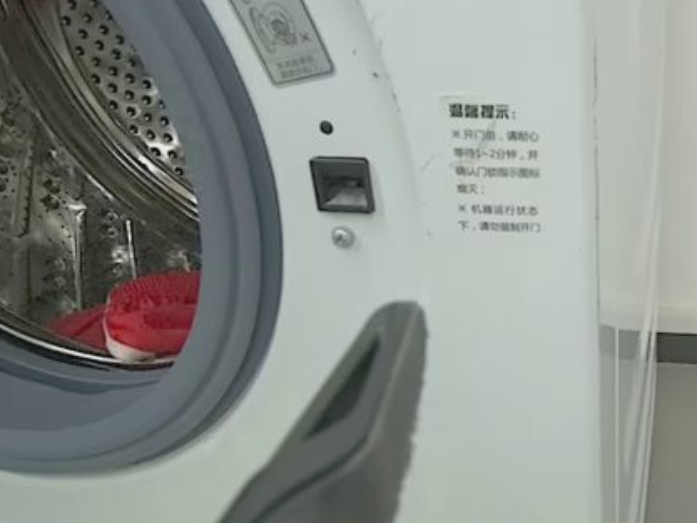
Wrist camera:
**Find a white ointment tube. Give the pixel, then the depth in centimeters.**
I can't find the white ointment tube in this picture.

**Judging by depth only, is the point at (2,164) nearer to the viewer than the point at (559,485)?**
no

